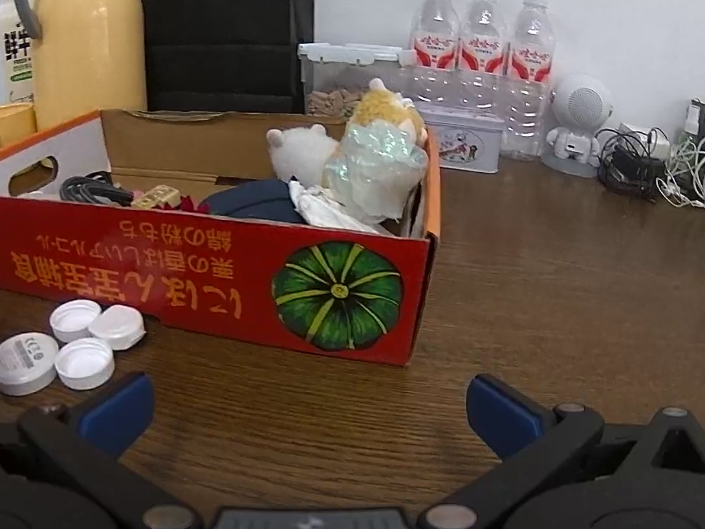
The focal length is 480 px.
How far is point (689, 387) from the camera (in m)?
0.209
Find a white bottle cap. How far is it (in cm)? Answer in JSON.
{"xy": [21, 366], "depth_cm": 20.5}
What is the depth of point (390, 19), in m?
0.591
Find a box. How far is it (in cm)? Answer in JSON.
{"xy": [302, 287], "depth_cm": 21.8}
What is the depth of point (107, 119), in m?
0.447
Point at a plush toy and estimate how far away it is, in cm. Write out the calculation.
Location: (381, 103)
Endpoints: (361, 99), (423, 121)
Size in pixels = √((423 - 361)² + (121 - 99)²) = 66 px
Physical size ≈ 4.8 cm
Distance from the camera = focal length × physical size / size in pixels = 480 × 4.8 / 66 = 34.9 cm
